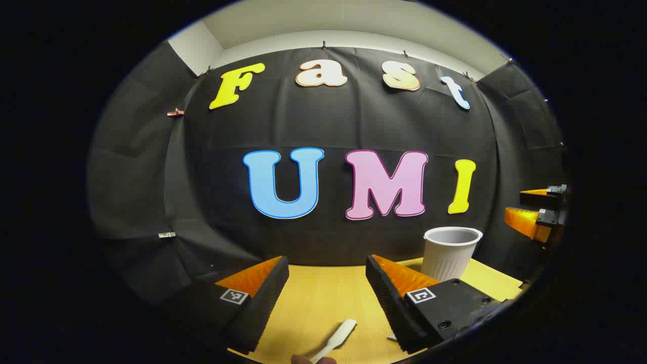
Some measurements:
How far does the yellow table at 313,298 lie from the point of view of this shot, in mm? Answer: 425
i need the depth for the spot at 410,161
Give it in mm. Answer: 566
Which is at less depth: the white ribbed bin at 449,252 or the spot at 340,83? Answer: white ribbed bin at 449,252
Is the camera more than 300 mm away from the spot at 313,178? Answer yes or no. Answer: Yes
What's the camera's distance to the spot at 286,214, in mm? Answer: 603
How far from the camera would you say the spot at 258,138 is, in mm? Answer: 572
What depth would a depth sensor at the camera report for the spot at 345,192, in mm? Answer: 598
